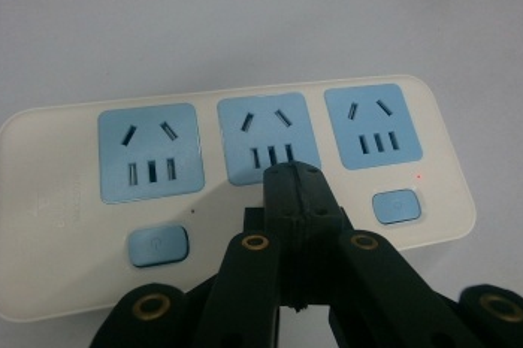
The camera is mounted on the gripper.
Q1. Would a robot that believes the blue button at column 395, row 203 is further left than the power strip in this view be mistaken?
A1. yes

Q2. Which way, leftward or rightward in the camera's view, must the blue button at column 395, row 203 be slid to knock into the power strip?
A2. leftward

